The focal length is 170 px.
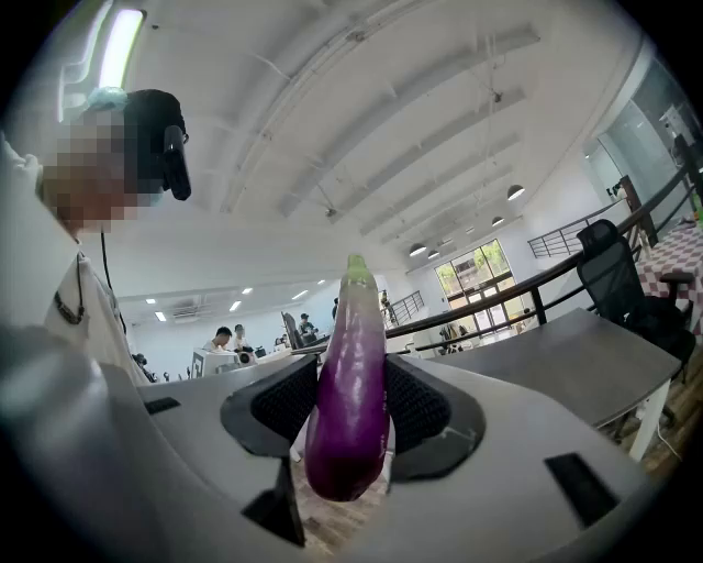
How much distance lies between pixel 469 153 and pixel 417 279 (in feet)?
18.875

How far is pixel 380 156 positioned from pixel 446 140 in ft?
4.440

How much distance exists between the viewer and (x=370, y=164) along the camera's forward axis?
2871 millimetres

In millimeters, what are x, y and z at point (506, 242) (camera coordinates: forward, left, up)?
(5588, -6631, 1593)

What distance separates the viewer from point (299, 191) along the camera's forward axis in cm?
278.8

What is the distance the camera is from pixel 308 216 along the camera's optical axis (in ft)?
11.919

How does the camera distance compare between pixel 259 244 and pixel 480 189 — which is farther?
pixel 480 189

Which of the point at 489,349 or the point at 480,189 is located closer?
the point at 489,349

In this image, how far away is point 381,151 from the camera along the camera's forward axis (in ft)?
8.560

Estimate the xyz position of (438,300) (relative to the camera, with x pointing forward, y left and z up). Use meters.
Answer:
(7.349, -4.063, -1.009)

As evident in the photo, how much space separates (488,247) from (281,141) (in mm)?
8454

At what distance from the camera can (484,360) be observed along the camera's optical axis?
74.1cm

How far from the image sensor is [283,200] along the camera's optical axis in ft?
9.476

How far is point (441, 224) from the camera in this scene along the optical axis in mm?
6401

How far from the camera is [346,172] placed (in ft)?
9.385

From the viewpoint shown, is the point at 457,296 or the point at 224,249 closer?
the point at 224,249

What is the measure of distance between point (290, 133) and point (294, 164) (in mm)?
546
